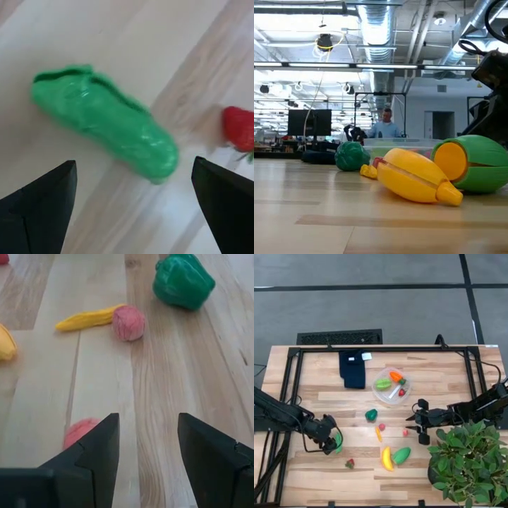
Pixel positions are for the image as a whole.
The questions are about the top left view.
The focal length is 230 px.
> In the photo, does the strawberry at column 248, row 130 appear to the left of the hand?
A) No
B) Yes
A
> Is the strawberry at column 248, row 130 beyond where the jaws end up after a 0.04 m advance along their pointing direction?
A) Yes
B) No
A
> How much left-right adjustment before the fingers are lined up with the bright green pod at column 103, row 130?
14 mm left.
